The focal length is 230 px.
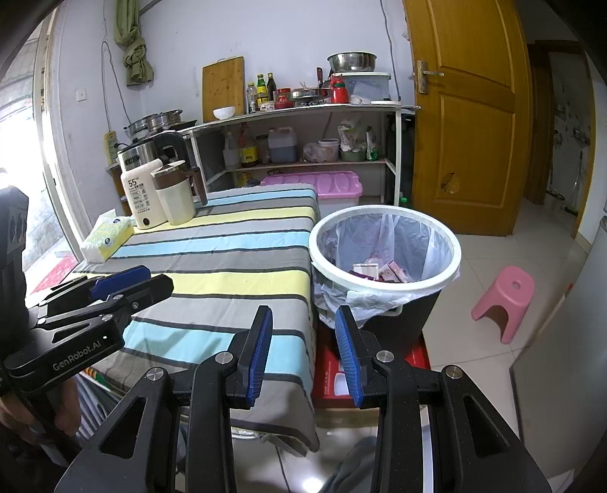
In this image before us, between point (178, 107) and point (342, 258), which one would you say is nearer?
point (342, 258)

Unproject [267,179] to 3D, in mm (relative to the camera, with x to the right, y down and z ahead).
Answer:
(-195, -437, 1298)

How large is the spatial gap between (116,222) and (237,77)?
1.231 m

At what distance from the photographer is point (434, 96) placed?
2.651ft

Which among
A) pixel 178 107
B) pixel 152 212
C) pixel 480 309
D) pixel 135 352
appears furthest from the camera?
pixel 178 107

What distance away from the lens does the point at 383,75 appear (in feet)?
2.823

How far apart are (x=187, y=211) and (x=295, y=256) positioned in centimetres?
31.3

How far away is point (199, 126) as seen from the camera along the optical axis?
94.7 centimetres

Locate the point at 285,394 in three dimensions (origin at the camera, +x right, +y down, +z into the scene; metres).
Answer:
(-0.014, 0.120, 0.175)

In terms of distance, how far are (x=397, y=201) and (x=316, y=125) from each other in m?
0.702

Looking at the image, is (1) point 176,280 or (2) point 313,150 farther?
(2) point 313,150

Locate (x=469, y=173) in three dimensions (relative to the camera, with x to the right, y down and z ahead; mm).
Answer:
(932, -451, 994)

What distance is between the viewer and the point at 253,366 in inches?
3.07

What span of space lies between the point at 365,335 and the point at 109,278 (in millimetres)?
191

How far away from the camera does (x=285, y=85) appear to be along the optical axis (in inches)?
45.56

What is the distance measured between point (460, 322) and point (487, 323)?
137 millimetres

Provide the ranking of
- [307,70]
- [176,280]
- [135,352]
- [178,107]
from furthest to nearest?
[178,107]
[307,70]
[176,280]
[135,352]

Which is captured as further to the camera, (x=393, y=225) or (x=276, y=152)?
(x=276, y=152)

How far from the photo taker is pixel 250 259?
13.56 inches

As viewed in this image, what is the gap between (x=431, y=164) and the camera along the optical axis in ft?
3.370

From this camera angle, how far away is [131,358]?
20.1 centimetres

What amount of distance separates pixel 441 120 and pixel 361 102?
42.5 cm

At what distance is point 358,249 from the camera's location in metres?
0.460
